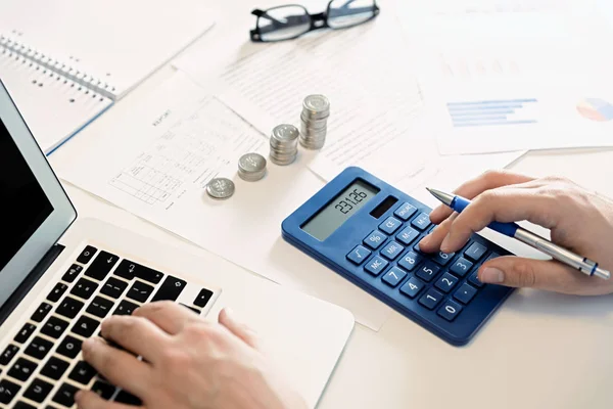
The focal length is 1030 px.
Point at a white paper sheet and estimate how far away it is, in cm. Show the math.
Pixel: (338, 77)
Edge pixels: (181, 58), (416, 111)
Span in the image = √((416 − 181)² + (111 − 58)²) = 241 px
Actual span ≈ 18.7 cm
Depth = focal length × actual span / span in the image = 1030 × 18.7 / 241 = 79.9 cm
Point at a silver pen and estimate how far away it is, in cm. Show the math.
Pixel: (528, 238)
Edge pixels: (426, 187), (610, 277)
Span in the image = √((610 − 426)² + (277 − 187)²) = 205 px
Actual span ≈ 12.8 cm
Depth = focal length × actual span / span in the image = 1030 × 12.8 / 205 = 64.3 cm
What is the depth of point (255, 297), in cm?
63.4
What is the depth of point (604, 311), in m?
0.654
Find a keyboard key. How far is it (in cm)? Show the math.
Pixel: (138, 272)
Edge pixels: (118, 267), (162, 277)
Span in the image = √((162 − 118)² + (277 − 267)²) = 45 px
Actual span ≈ 2.8 cm
Depth = focal length × actual span / span in the image = 1030 × 2.8 / 45 = 64.1 cm
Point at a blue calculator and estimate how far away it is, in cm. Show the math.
Pixel: (394, 255)
Edge pixels: (309, 199), (490, 314)
Span in the image = √((490 − 309)² + (314 − 199)²) = 214 px
Actual span ≈ 13.8 cm
Depth = focal length × actual span / span in the image = 1030 × 13.8 / 214 = 66.4 cm
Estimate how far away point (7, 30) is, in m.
0.818
